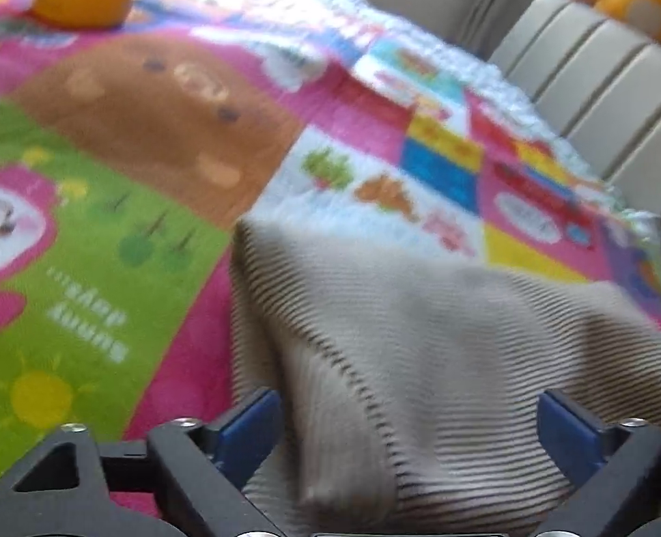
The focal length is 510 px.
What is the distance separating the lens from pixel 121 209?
0.915ft

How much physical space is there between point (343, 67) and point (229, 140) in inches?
10.85

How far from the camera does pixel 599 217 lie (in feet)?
2.204

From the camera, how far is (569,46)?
1.253 m

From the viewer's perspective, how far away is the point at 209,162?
34.5 centimetres

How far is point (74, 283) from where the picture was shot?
226 millimetres

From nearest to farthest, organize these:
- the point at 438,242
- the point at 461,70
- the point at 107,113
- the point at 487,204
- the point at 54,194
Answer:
the point at 54,194 < the point at 107,113 < the point at 438,242 < the point at 487,204 < the point at 461,70

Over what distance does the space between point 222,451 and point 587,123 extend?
4.076 ft

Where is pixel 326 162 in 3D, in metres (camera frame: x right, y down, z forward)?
(-0.005, -0.088, 0.428)

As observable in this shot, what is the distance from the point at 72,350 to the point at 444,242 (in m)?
0.306

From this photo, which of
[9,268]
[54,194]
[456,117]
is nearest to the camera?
[9,268]

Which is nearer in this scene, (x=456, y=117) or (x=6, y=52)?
(x=6, y=52)

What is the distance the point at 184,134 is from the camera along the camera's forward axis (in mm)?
349

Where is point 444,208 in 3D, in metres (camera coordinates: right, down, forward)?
(0.105, -0.057, 0.474)

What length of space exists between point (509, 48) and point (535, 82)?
10.08 inches

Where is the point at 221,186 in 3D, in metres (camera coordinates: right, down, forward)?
(-0.073, -0.054, 0.335)

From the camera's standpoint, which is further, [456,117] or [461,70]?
[461,70]

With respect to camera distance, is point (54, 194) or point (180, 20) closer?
point (54, 194)

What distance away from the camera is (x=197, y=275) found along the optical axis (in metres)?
0.267

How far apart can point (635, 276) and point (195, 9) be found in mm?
686

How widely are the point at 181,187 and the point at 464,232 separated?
0.257 meters

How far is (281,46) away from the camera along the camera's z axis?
0.547 m

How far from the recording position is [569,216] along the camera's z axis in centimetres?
62.2
